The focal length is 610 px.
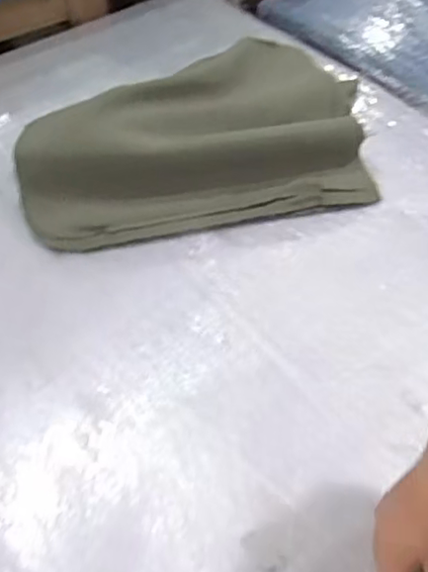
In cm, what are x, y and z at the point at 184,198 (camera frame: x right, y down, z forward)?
(-4.0, -11.9, 82.0)

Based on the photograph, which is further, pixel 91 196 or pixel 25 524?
pixel 91 196

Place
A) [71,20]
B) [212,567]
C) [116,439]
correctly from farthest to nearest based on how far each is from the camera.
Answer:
[71,20] → [116,439] → [212,567]

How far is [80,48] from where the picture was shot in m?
1.086

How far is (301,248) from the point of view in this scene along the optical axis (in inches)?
30.67

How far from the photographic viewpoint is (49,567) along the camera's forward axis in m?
0.558

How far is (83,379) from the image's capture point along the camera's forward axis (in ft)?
2.205

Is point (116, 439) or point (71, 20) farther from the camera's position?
point (71, 20)

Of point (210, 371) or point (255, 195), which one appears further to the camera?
point (255, 195)

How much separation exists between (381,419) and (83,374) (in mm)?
316

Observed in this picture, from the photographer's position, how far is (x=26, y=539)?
0.571m

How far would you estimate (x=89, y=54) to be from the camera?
3.570 ft

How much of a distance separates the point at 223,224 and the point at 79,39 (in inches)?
21.49

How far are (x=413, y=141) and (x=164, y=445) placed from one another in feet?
1.913

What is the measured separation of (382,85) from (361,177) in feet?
0.826

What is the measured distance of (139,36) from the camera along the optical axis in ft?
3.710

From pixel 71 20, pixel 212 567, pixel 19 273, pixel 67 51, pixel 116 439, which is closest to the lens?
pixel 212 567

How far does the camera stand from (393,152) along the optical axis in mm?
881

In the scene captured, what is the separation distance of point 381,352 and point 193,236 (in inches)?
10.87

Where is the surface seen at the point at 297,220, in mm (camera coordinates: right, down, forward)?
(110, -88, 808)

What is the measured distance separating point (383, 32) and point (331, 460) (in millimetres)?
807

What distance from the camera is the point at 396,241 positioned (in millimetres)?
780

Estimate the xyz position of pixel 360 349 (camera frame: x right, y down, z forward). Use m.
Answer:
(0.161, 0.069, 0.688)
